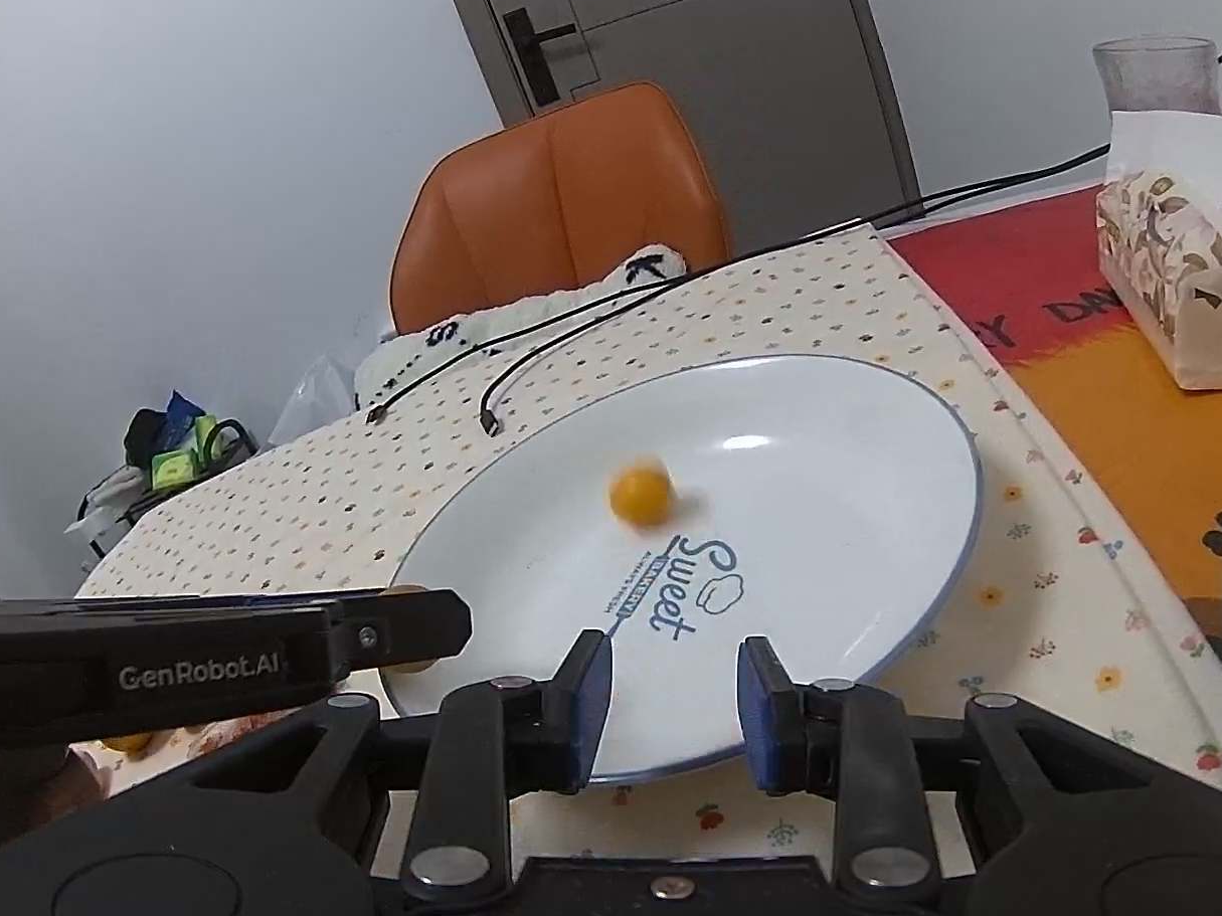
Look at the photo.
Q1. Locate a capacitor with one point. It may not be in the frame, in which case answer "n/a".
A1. n/a

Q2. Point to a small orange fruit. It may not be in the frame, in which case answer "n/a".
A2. [638, 491]

